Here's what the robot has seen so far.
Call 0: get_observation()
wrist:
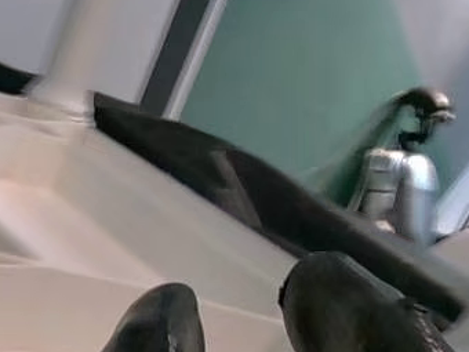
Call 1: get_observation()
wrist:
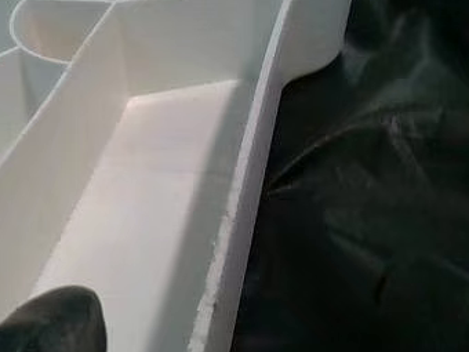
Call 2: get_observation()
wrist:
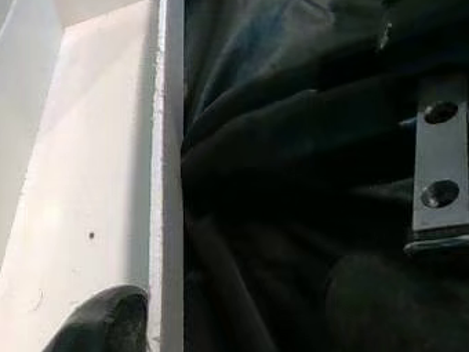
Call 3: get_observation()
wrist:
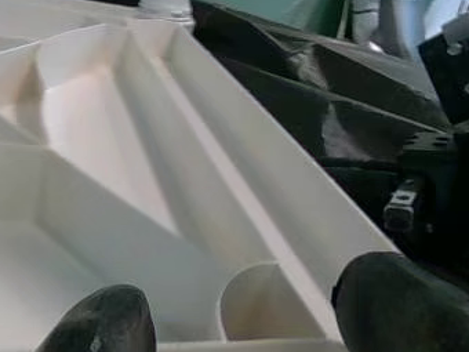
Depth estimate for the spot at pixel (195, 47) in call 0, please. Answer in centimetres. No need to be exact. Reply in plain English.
Roughly 94 centimetres from the viewpoint.
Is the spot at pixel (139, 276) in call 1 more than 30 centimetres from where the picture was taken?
nope
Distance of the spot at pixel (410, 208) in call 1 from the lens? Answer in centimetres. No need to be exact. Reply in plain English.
Its depth is about 18 centimetres.
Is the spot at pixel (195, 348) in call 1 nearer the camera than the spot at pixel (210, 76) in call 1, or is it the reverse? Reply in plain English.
The spot at pixel (195, 348) in call 1 is nearer.
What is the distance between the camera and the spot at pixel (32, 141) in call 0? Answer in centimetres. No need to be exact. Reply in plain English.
The depth is 37 centimetres.
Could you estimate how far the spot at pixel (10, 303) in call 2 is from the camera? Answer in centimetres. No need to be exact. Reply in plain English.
Close to 14 centimetres.
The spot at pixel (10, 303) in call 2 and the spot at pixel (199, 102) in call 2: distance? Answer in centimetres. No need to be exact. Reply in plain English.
Looks like 8 centimetres.
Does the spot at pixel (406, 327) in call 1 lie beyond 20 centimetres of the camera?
nope
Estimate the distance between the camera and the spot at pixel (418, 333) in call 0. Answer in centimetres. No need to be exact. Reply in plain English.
Looks like 7 centimetres.
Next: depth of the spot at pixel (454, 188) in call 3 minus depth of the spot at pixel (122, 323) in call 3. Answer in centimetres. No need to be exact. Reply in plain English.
It's 22 centimetres deeper.
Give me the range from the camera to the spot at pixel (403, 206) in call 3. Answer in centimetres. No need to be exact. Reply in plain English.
Its depth is about 29 centimetres.
